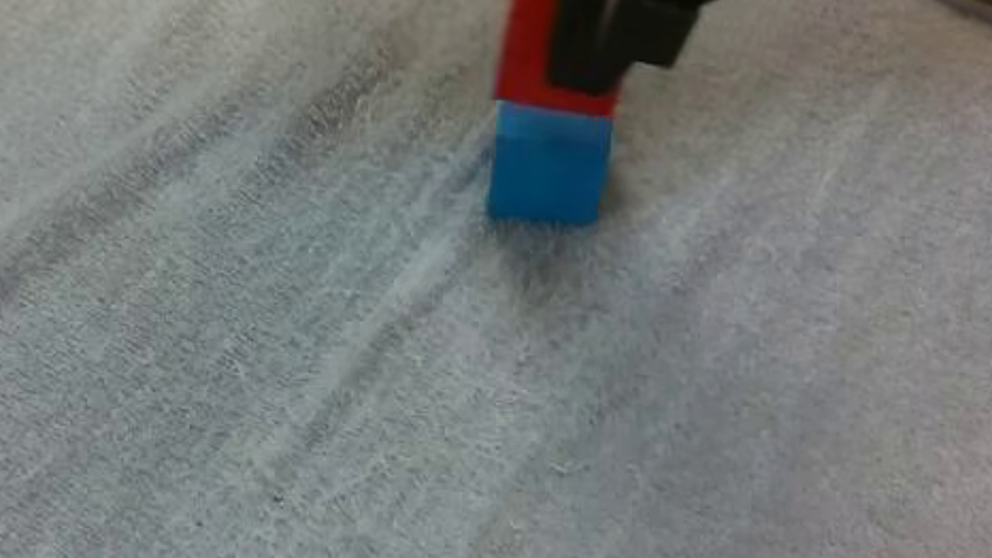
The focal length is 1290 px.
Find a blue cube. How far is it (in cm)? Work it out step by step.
Location: (552, 154)
Opposite edges: (495, 159), (605, 171)
Size in the image = √((605 − 495)² + (171 − 159)²) = 111 px
True size ≈ 3.7 cm
Depth = focal length × true size / size in the image = 1290 × 3.7 / 111 = 43.0 cm
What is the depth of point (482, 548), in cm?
39.5
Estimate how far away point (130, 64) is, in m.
0.50
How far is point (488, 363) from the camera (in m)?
0.43
